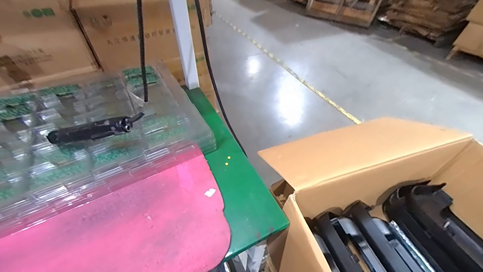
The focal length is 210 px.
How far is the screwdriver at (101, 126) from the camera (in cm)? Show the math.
Edge pixels: (46, 136), (143, 115)
Real span parallel to the image plane ≈ 22.4 cm
Span in the image = √((143 − 46)² + (136 − 115)²) = 99 px
Distance from the camera = focal length × real span ÷ span in the image = 210 × 22.4 ÷ 99 = 47.5 cm
